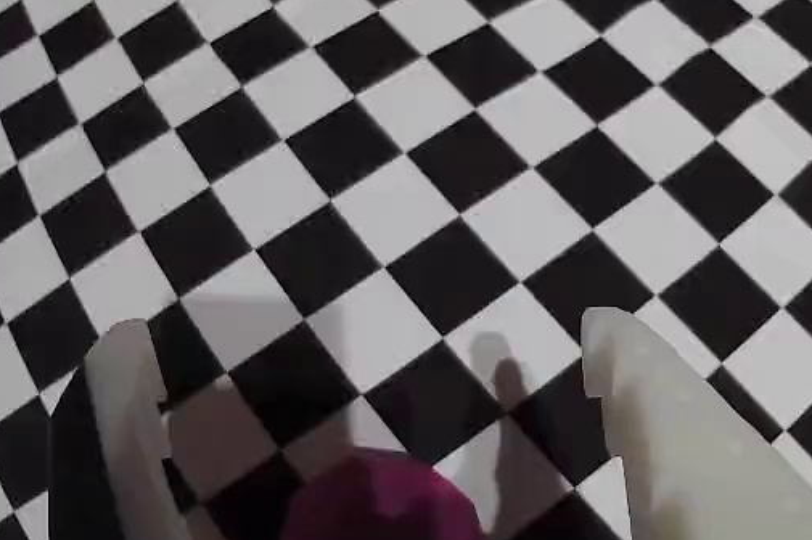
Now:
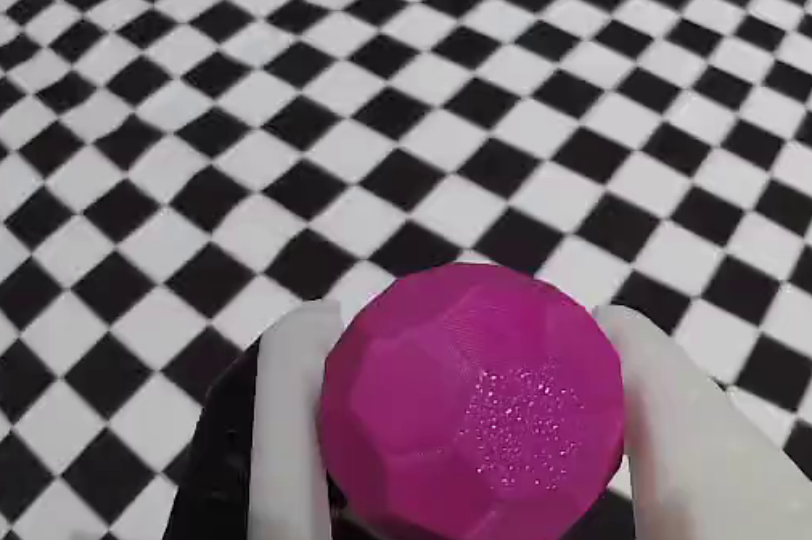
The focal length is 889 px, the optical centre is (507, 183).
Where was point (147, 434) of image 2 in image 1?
[504, 239]
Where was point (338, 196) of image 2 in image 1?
[740, 22]
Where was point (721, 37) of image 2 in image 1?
out of view
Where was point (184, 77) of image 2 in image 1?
out of view
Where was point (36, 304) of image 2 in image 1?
[375, 69]
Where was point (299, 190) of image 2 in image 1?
[699, 6]
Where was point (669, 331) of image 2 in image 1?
out of view
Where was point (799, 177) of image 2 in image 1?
out of view
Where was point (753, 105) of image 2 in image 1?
out of view
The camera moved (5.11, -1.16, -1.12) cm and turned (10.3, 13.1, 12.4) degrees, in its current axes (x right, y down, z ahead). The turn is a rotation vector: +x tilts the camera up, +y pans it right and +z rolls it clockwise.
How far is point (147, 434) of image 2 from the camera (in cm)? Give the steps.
Match in image 1: (504, 239)
Lens distortion: too large to triangulate
Depth ~ 19.0 cm
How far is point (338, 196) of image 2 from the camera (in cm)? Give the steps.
Match in image 1: (740, 22)
Lens distortion: too large to triangulate
Depth ~ 24.9 cm
